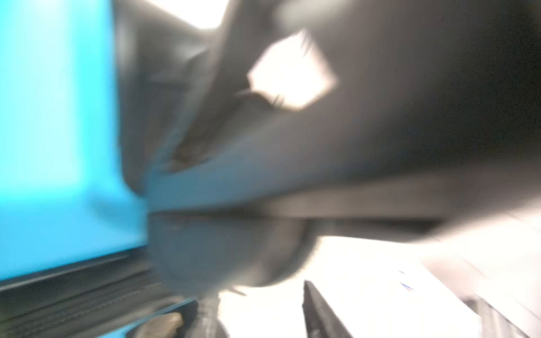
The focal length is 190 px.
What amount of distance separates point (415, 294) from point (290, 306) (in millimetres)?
264

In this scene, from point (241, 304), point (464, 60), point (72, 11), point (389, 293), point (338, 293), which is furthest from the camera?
point (389, 293)

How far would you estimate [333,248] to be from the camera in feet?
1.115

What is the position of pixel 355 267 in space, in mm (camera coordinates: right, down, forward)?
(161, 144, 326)

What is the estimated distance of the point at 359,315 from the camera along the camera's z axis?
0.262m

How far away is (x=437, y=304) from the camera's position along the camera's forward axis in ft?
1.120

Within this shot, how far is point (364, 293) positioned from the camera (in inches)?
11.53

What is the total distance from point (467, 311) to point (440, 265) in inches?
3.70

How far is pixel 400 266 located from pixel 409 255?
0.063 m

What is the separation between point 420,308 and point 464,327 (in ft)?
0.288

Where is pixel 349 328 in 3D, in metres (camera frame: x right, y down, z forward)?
(0.112, 0.181, 0.243)

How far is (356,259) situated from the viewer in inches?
13.44

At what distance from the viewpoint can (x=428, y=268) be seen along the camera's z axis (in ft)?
1.346

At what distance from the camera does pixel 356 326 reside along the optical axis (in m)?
0.248

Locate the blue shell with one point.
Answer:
[58,117]

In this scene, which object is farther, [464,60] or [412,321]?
[412,321]

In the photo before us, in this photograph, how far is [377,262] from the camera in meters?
0.358

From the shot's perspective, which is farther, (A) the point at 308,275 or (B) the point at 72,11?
(A) the point at 308,275
